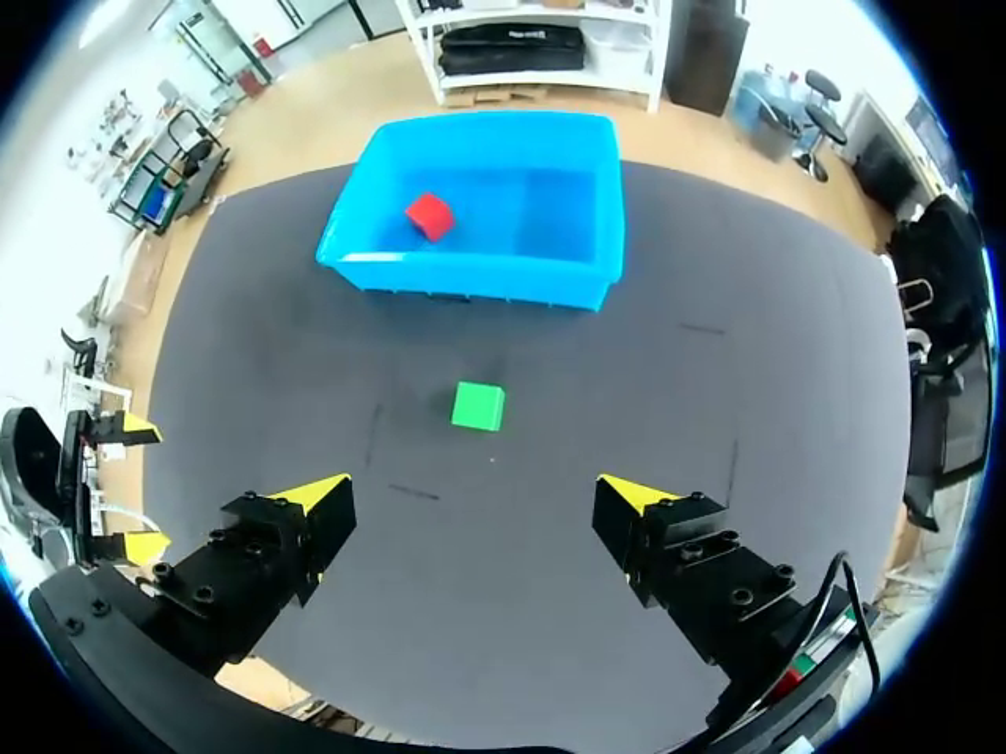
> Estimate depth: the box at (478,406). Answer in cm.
22.6
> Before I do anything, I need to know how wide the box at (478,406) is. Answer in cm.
3.6
